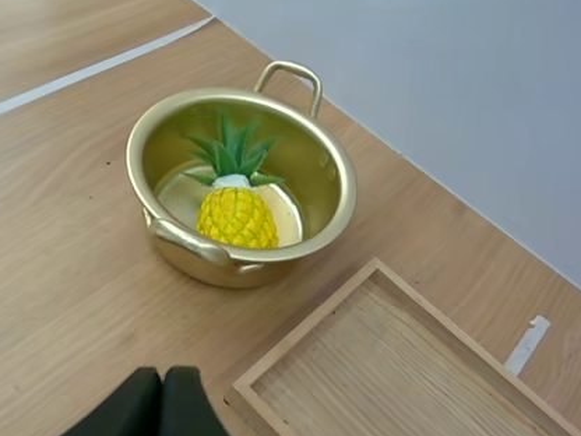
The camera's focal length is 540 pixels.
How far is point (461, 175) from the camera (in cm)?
50.1
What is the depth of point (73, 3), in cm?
58.7
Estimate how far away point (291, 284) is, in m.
0.419
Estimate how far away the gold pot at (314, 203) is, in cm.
42.4
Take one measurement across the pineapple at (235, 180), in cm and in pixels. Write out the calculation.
True size ≈ 7.0 cm
Edges: (200, 182), (283, 179)
Size in pixels = √((283 − 200)² + (182 − 179)²) = 83 px
